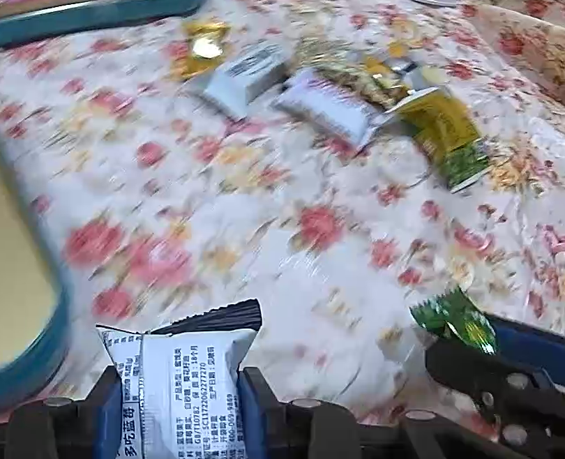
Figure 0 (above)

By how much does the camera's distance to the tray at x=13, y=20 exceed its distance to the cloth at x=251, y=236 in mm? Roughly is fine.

The tray at x=13, y=20 is 48 mm farther back.

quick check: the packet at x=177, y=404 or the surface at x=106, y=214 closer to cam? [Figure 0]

Should be the packet at x=177, y=404.

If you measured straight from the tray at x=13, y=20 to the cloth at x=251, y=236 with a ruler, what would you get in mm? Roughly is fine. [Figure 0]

Estimated: 225 mm.

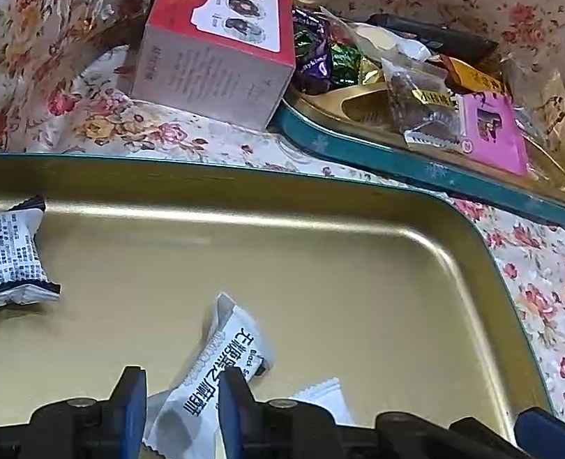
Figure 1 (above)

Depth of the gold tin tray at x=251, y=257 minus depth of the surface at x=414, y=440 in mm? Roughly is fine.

190 mm more distance.

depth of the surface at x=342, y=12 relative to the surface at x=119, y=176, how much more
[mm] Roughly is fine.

By about 233 mm.

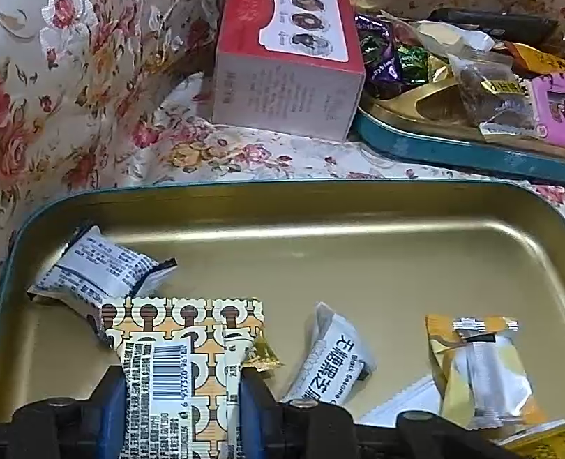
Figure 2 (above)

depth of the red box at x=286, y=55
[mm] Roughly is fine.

Maybe 325 mm.

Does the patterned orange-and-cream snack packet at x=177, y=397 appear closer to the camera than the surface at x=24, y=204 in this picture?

yes

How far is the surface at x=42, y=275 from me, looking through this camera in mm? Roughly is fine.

247 mm.

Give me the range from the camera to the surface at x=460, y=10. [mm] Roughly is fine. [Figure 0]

Somewhere near 477 mm.

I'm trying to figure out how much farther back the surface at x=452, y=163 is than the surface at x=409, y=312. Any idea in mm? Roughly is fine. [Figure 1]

78 mm farther.

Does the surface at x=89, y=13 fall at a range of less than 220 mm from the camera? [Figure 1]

no

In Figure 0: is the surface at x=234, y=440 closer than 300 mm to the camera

yes

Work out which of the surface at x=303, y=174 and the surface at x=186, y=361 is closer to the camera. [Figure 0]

Pretty sure it's the surface at x=186, y=361.

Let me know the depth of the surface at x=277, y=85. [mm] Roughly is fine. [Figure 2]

The depth is 336 mm.

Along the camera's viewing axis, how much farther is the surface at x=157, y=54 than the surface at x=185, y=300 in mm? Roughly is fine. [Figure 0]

Estimated 109 mm.

